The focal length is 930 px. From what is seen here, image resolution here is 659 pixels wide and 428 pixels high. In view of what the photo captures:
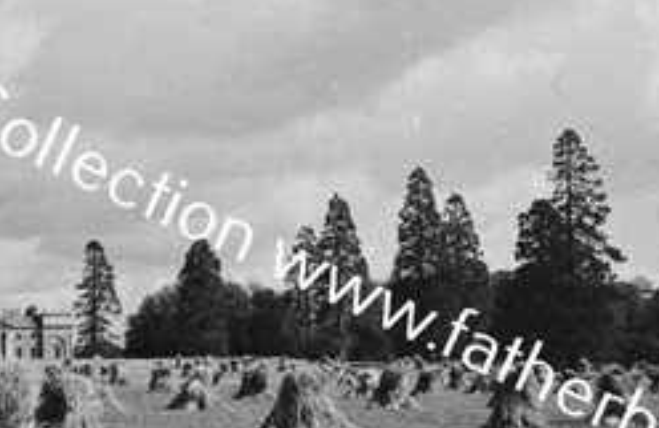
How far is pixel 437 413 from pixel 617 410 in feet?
19.7

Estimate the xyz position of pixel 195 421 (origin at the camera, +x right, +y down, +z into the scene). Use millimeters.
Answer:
(-4145, 6360, 28093)

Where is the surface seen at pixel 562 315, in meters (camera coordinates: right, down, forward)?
(17.88, 7.92, 74.31)

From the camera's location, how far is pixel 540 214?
76531 millimetres

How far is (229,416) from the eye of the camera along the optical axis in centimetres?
3029

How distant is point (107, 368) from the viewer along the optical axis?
1993 inches

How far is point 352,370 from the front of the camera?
50.7 meters

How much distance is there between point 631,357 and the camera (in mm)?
82577

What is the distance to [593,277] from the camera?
75305 mm

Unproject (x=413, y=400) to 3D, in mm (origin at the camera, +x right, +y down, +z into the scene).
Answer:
(3248, 7427, 37359)

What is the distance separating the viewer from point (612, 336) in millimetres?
74719

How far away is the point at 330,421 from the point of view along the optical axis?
23.8m

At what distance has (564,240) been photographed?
248 ft
